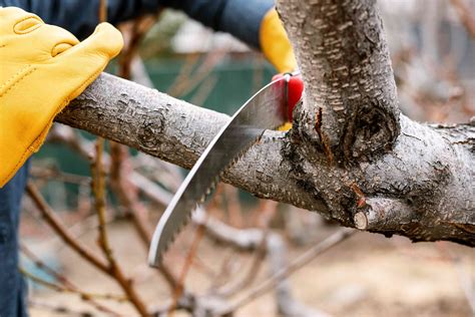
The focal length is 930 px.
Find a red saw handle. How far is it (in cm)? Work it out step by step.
Position in the image: (292, 90)
Opposite edges: (291, 73), (291, 121)
Apparent size = 121 - 73 = 48 px
Physical size ≈ 5.5 cm
Depth = focal length · physical size / apparent size = 930 · 5.5 / 48 = 106.6 cm
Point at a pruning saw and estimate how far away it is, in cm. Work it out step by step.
Position in the image: (222, 159)
Opposite edges: (148, 263), (293, 74)
Apparent size = √((293 - 148)² + (263 - 74)²) = 238 px
Physical size ≈ 24.6 cm
Depth = focal length · physical size / apparent size = 930 · 24.6 / 238 = 96.1 cm
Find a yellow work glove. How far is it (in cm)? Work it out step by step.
Position in the image: (277, 43)
Opposite edges: (266, 14), (287, 71)
Apparent size = √((287 - 266)² + (71 - 14)²) = 61 px
Physical size ≈ 9.1 cm
Depth = focal length · physical size / apparent size = 930 · 9.1 / 61 = 138.7 cm
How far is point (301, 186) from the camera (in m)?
0.992
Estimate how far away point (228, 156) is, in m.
0.968
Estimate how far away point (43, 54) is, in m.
0.992
